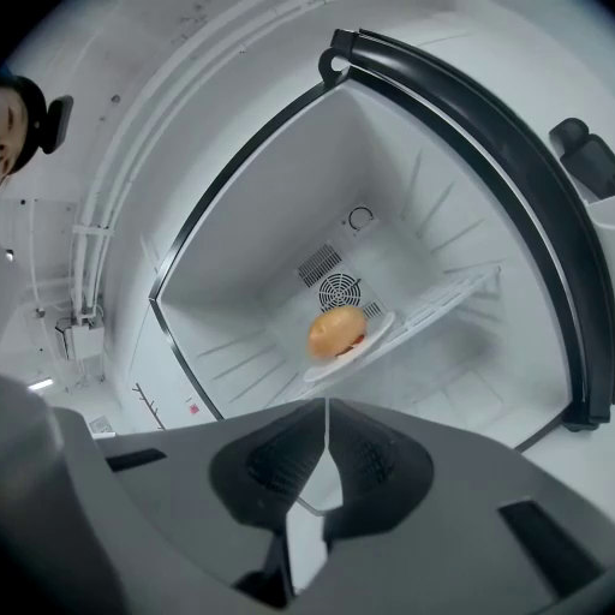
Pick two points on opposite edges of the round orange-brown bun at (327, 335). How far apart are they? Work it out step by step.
Real size ≈ 8.5 cm
Endpoints: (307, 345), (364, 317)
Apparent size = sqrt((364 - 307)^2 + (345 - 317)^2) = 64 px
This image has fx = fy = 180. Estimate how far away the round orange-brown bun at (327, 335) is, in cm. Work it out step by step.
Distance = focal length * real size / apparent size = 180 * 8.5 / 64 = 23.9 cm
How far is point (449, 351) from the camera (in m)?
0.308
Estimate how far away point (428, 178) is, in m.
0.143
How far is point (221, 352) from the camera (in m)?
0.259
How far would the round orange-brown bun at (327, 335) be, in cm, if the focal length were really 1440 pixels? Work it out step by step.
Distance = focal length * real size / apparent size = 1440 * 8.5 / 64 = 191.2 cm
